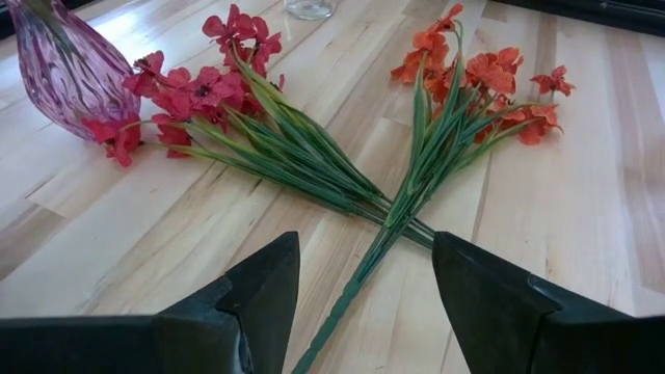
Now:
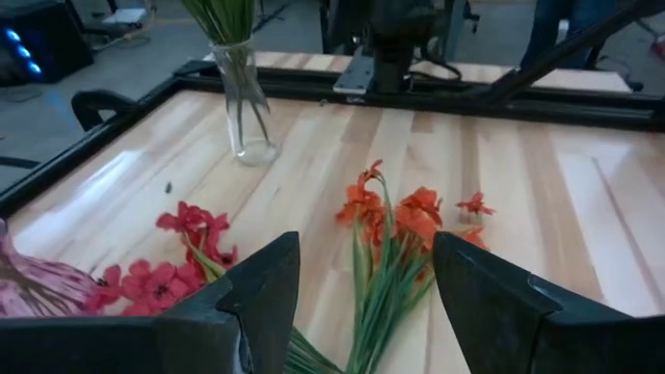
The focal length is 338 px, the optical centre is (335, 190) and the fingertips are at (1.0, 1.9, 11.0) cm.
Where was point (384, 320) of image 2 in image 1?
[444, 159]
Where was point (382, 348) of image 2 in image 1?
[437, 185]
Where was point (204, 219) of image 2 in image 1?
[255, 34]
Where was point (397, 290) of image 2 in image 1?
[459, 137]
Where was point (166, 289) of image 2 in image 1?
[209, 89]
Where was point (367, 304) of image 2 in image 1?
[426, 142]
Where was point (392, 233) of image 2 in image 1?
[461, 81]
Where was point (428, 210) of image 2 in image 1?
[504, 67]
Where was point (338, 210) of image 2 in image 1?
[396, 67]
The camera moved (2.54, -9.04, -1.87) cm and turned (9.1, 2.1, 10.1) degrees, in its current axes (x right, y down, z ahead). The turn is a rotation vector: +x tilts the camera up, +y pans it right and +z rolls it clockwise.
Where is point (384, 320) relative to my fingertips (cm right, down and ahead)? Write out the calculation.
In image 1: (444, 159)
Lens distortion: small
Corrected for the turn = (444, 159) rotated by (-9.1, -2.1, -10.1) degrees = (428, 195)
Shift in y = 195 - 320 = -125 px
Pixels from centre = 195 - 190 = 5 px
Depth = (focal length * move down - pixels from centre * move ahead) / shift = (338 * (-9.04) - 5 * (-1.87)) / (-125) = (-3055.52 - (-9.35)) / (-125) = -3046.17 / (-125) = 24.4 cm
Right of the camera = (x - centre x) * depth / focal length = (384 - 335) * 24.4 / 338 = 3.5 cm
Down from the camera = (y - centre y) * depth / focal length = (320 - 190) * 24.4 / 338 = 9.4 cm
Offset = (right, down, depth) - fingertips = (3.5, 9.4, 24.4) - (1.0, 1.9, 11.0) = (2.5, 7.5, 13.4) cm
Between the fingers? no
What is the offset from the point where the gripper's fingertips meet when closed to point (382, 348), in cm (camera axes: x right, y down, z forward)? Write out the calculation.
In image 1: (437, 185)
Lens distortion: small
Corrected for the turn = (437, 185) rotated by (-9.1, -2.1, -10.1) degrees = (427, 222)
Shift in y = 222 - 348 = -126 px
Pixels from centre = 222 - 190 = 32 px
Depth = (focal length * move down - pixels from centre * move ahead) / shift = (338 * (-9.04) - 32 * (-1.87)) / (-126) = (-3055.52 - (-59.84)) / (-126) = -2995.68 / (-126) = 23.8 cm
Right of the camera = (x - centre x) * depth / focal length = (382 - 335) * 23.8 / 338 = 3.3 cm
Down from the camera = (y - centre y) * depth / focal length = (348 - 190) * 23.8 / 338 = 11.1 cm
Offset = (right, down, depth) - fingertips = (3.3, 11.1, 23.8) - (1.0, 1.9, 11.0) = (2.3, 9.2, 12.8) cm
Between the fingers? no
